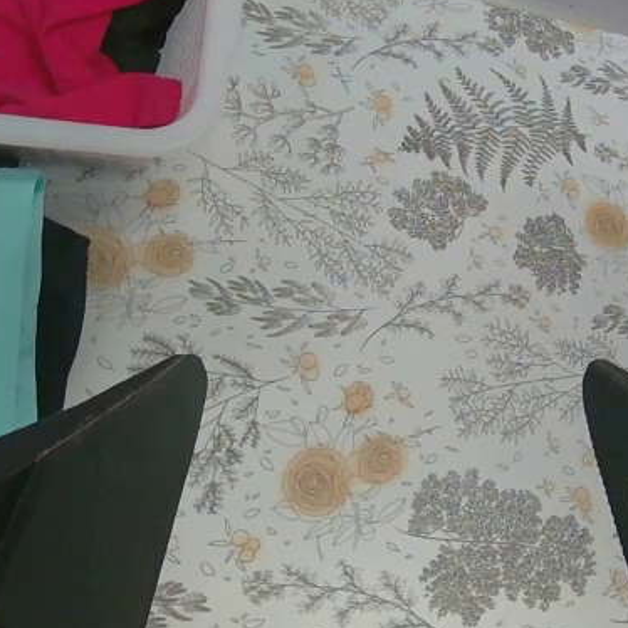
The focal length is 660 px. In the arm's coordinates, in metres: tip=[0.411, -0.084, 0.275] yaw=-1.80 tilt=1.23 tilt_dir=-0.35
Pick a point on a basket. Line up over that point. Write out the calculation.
Basket: pixel (220, 27)
Where the gripper would land: (245, 461)
Error right in the picture ≈ -0.042 m
Error up in the picture ≈ 0.200 m
Picture right, in the arm's axes = (cos(yaw), sin(yaw)) = (cos(-1.80), sin(-1.80)) = (-0.227, -0.974)
Picture up, in the arm's axes = (-sin(yaw), cos(yaw)) = (0.974, -0.227)
Move = error right * picture right + error up * picture up = -0.042 * (-0.227, -0.974) + 0.200 * (0.974, -0.227) = (0.204, -0.004) m
Target = tip + move = (0.411, -0.084) + (0.204, -0.004) = (0.615, -0.088) m
Distance to move = sqrt(0.204^2 + (-0.004)^2) = 0.204 m
Lined up to begin with (within 0.02 m)? 0.204 >= 0.02, so no
